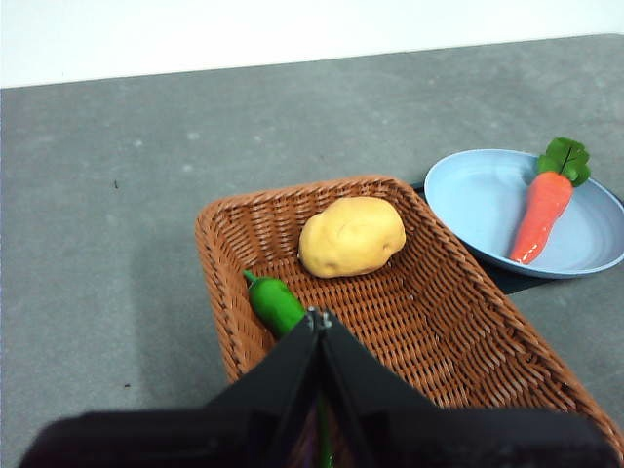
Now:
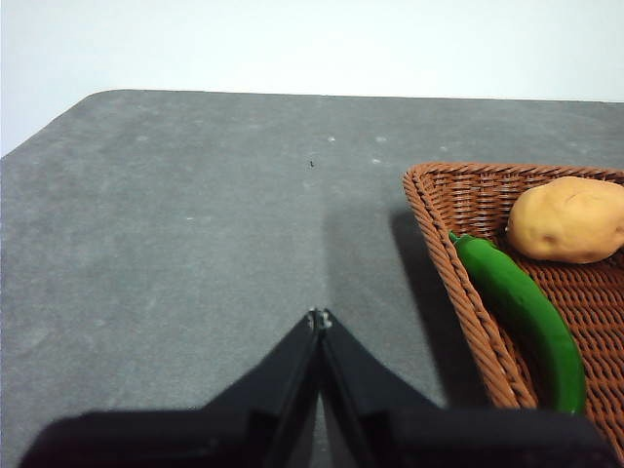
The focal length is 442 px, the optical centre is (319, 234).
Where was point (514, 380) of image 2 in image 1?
hidden
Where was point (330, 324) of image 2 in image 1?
on the gripper
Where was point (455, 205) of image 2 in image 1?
[256, 233]
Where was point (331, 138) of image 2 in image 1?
[138, 143]
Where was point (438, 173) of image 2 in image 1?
[232, 209]
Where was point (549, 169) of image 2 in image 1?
[334, 184]
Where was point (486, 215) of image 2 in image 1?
[286, 237]
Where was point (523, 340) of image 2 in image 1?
hidden
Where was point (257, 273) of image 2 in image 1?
[60, 353]
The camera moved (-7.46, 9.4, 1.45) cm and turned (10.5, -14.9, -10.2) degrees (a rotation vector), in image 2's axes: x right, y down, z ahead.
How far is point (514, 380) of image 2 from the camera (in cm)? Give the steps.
Same point in image 1: hidden, so can't triangulate
Depth by eye ≈ 20.3 cm
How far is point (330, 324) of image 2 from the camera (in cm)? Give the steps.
Same point in image 1: it moves with the camera, so can't triangulate
Depth by eye ≈ 11.8 cm
